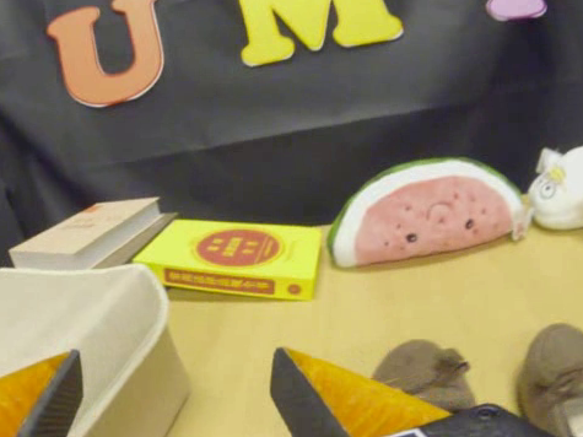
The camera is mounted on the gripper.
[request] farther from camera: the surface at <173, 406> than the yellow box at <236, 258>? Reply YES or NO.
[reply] NO
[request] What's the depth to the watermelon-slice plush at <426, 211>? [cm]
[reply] 55.0 centimeters from the camera.
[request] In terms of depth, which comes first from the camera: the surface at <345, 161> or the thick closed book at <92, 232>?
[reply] I'd say the thick closed book at <92, 232>.
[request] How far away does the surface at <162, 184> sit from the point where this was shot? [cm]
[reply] Close to 90.6 centimeters.
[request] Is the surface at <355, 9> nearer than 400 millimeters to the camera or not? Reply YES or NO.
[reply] NO
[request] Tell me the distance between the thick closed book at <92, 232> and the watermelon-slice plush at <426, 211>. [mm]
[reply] Close to 513 millimeters.
